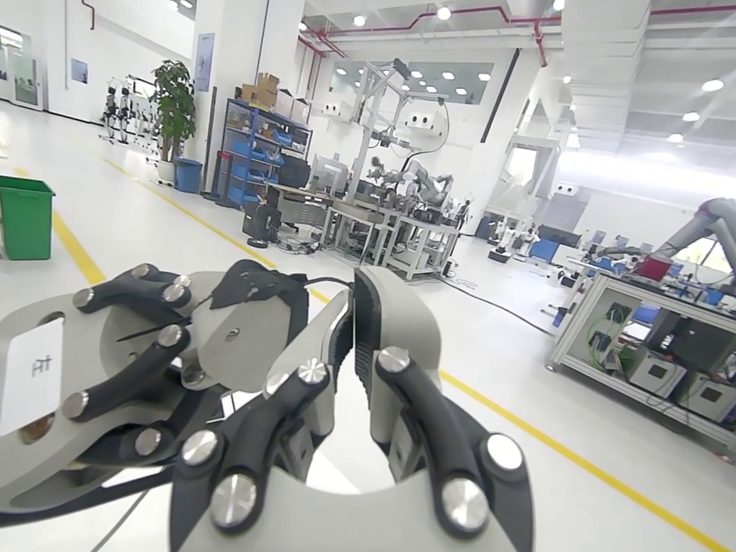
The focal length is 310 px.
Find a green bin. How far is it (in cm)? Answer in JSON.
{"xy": [23, 198], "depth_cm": 177.7}
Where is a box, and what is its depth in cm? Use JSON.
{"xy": [284, 103], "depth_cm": 454.0}
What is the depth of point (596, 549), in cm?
122.8
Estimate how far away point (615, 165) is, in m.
5.865
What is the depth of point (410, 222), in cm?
382.0
